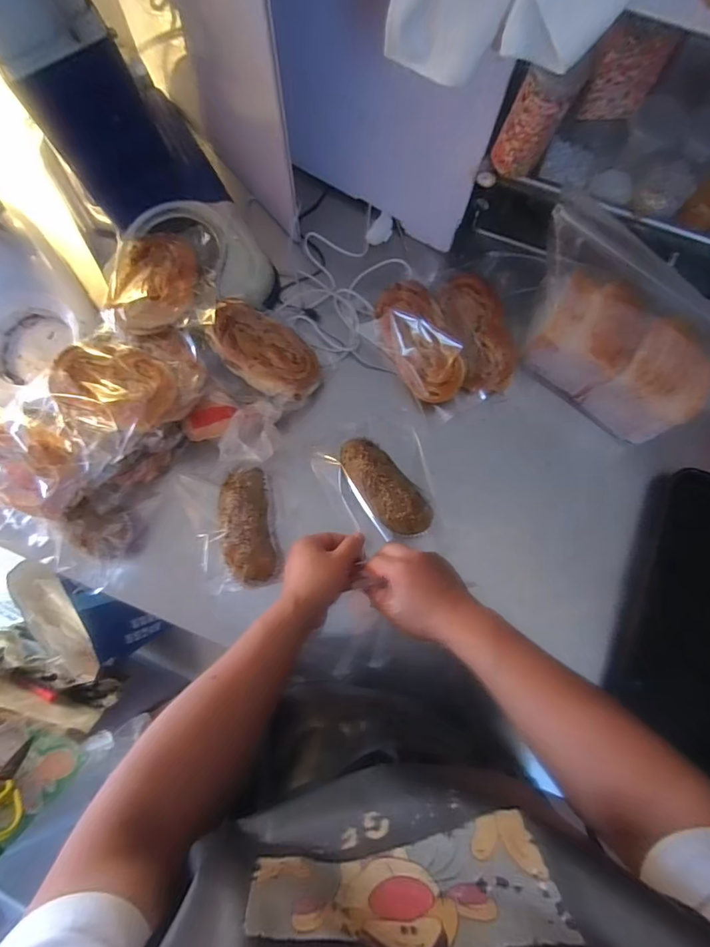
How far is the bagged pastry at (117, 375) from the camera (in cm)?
58.4
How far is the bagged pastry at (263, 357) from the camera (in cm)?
64.2
